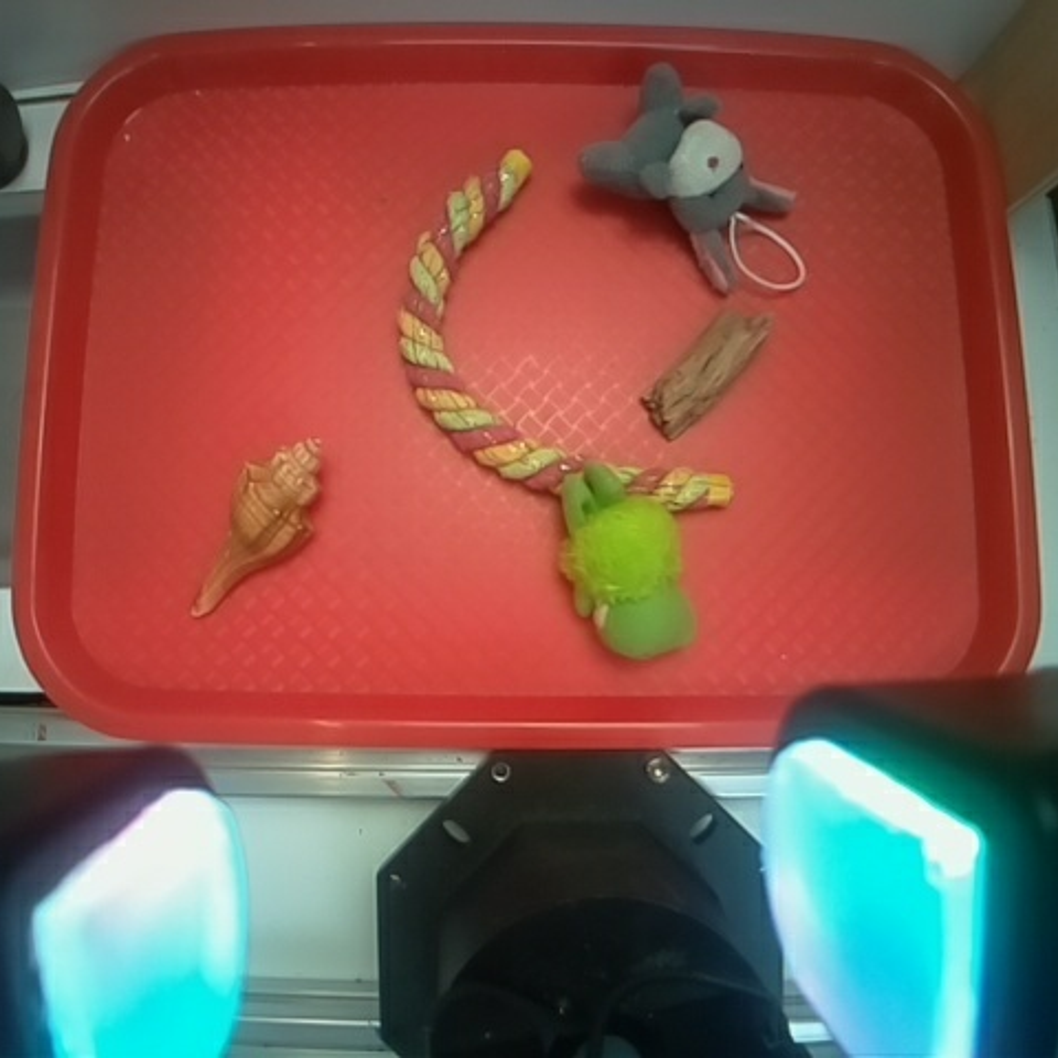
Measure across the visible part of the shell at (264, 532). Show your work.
Real size: about 2.6 cm
Edge pixels: (232, 521), (300, 545)
Apparent size = sqrt((300 - 232)^2 + (545 - 521)^2) = 72 px
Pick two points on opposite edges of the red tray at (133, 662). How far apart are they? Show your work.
Real size: about 40.4 cm
Edge pixels: (27, 387), (1021, 387)
Apparent size = 1021 - 27 = 994 px
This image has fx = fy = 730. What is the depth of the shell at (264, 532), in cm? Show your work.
Distance = focal length * real size / apparent size = 730 * 2.6 / 72 = 26.4 cm
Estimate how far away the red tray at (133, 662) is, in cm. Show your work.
Distance = focal length * real size / apparent size = 730 * 40.4 / 994 = 29.7 cm
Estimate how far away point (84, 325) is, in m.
0.293
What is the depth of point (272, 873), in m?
0.283
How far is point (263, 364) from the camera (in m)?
0.297
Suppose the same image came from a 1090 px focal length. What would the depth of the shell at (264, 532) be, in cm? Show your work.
Distance = focal length * real size / apparent size = 1090 * 2.6 / 72 = 39.4 cm
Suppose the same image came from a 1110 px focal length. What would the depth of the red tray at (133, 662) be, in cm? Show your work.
Distance = focal length * real size / apparent size = 1110 * 40.4 / 994 = 45.1 cm
